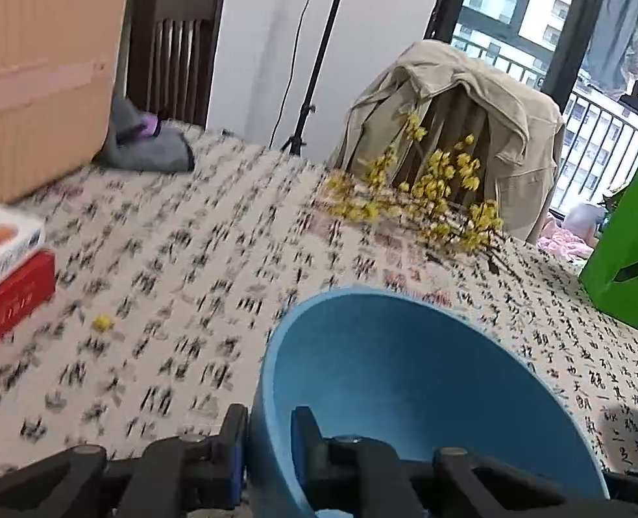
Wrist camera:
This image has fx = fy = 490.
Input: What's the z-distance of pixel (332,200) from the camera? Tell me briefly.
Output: Roughly 665 mm.
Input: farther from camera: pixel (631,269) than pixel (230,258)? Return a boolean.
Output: True
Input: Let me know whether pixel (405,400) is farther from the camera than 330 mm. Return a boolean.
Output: False
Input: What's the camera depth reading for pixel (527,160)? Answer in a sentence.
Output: Its depth is about 1286 mm.
